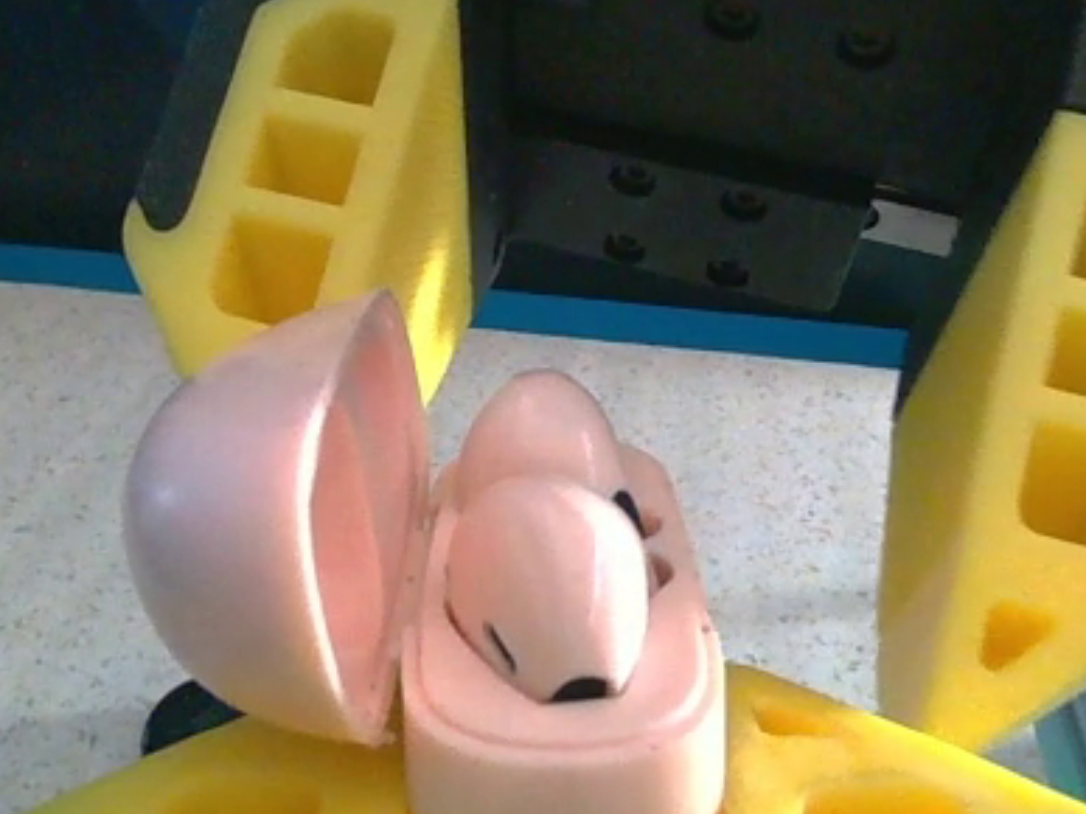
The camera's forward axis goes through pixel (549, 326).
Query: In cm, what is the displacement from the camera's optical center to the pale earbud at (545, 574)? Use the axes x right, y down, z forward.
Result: 0.0, 1.5, 6.6
